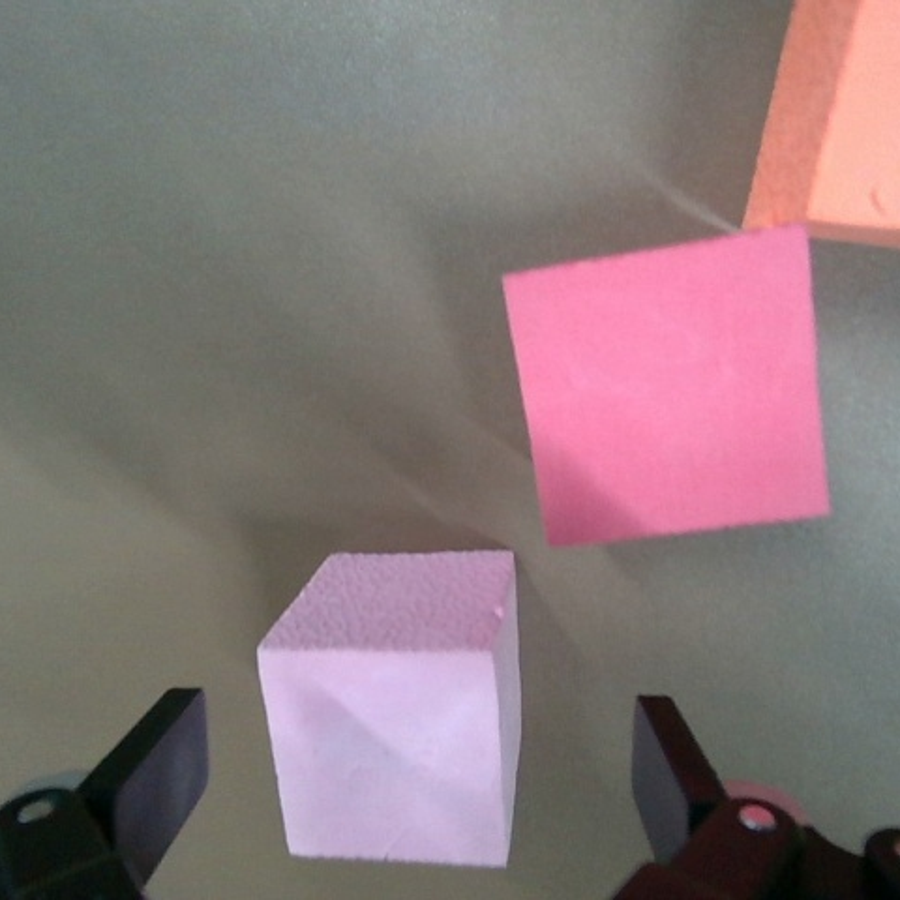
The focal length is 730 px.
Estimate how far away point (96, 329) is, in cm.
22.5
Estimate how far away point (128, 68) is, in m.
0.20
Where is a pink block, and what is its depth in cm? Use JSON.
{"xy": [389, 664], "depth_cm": 17.4}
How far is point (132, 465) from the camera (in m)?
0.23
